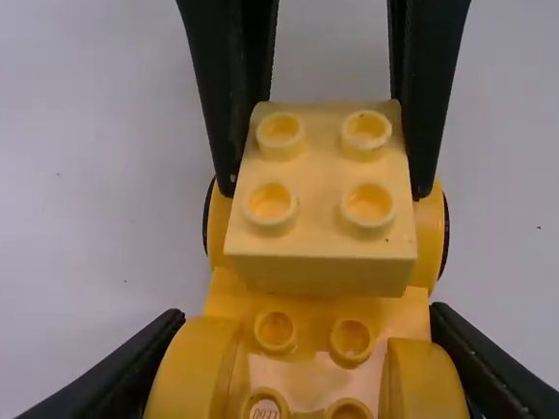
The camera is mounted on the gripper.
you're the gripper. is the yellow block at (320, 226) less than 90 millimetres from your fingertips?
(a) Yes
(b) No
(a) Yes
